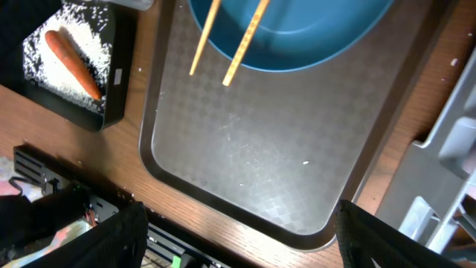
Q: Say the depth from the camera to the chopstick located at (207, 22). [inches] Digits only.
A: 9
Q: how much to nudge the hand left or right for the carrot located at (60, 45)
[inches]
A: 11 to the left
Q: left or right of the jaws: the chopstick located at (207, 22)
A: left
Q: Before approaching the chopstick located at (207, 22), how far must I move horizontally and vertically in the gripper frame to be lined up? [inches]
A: 1 to the left and 3 up
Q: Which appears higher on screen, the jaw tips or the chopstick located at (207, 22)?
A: the chopstick located at (207, 22)
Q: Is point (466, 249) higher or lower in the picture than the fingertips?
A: lower
